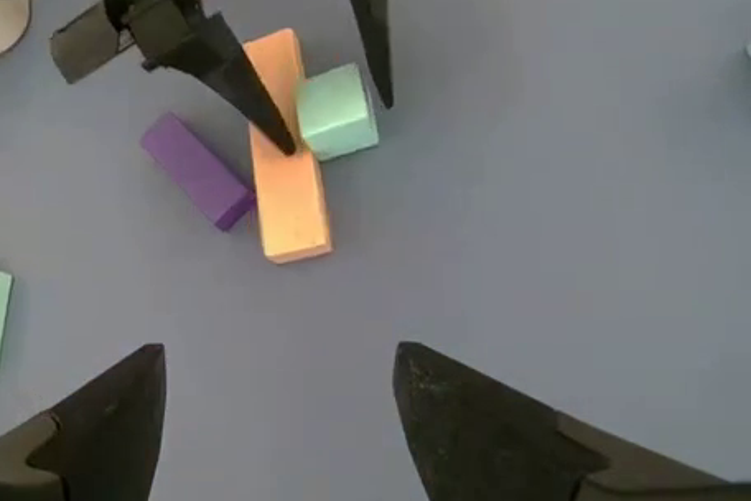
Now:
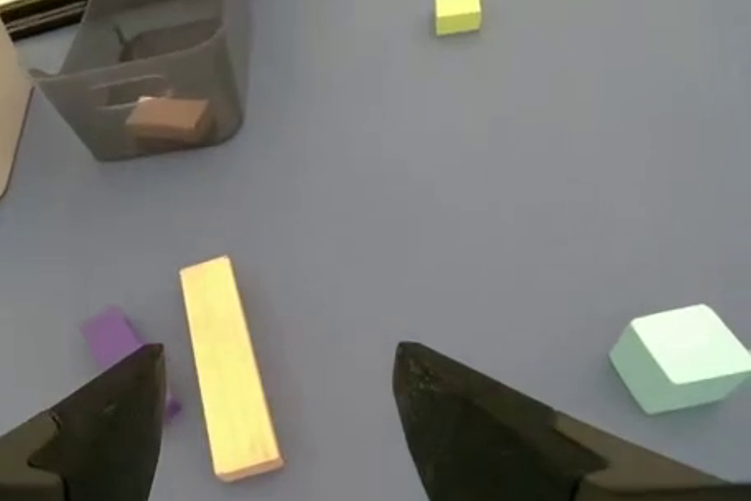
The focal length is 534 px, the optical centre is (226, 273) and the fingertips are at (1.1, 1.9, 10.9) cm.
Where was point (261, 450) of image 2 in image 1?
[307, 237]
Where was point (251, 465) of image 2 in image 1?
[299, 249]
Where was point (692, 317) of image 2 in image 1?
out of view
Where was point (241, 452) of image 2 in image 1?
[289, 237]
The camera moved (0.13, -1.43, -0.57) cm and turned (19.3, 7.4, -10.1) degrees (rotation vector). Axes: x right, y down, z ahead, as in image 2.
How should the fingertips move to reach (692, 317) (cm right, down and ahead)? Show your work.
Same point in image 1: out of view, so can't triangulate
Estimated depth: about 20.5 cm
Right of the camera: about 18.2 cm
Down from the camera: about 1.7 cm
From the fingertips = (right, down, depth) - fingertips = (18.2, 1.7, 20.5) - (1.1, 1.9, 10.9) = (17.1, -0.2, 9.6) cm
Would the fingertips close on that exact spot? no
